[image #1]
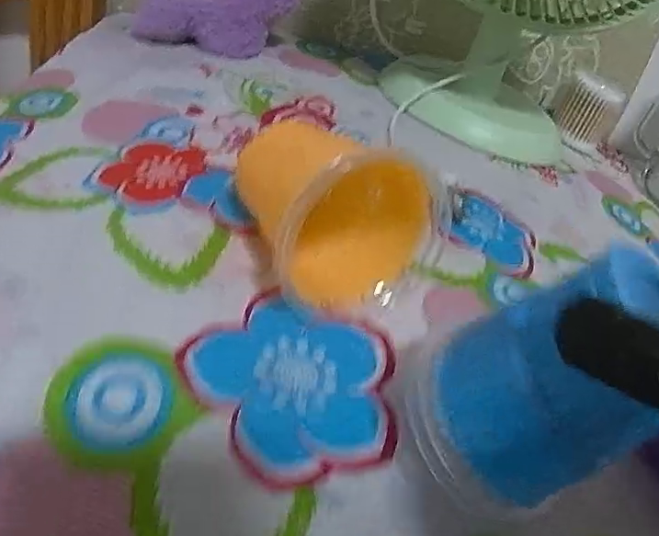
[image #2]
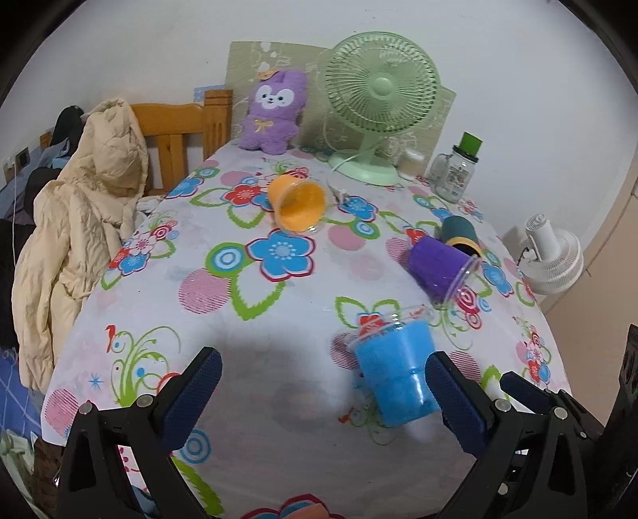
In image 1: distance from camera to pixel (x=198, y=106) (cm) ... 36.6
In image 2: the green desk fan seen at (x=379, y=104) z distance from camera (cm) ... 33.8
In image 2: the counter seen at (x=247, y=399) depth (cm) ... 17.1
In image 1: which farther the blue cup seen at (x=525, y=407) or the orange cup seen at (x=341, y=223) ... orange cup
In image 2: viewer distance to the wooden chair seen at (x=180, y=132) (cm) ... 50.0
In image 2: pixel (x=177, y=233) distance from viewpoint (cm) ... 27.6
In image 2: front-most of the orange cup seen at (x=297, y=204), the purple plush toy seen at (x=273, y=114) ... orange cup
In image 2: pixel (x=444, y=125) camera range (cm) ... 51.3
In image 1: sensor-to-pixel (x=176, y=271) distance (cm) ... 23.6
